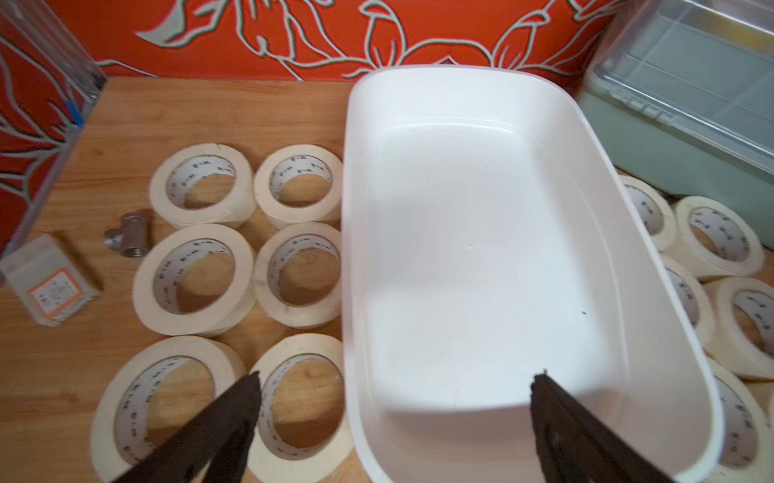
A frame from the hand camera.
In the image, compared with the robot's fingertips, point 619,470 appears lower.
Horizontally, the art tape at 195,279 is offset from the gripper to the left.
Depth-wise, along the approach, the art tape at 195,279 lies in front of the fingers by 20 cm.
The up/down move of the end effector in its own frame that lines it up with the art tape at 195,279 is 10 cm down.
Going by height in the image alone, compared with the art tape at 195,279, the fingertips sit lower.
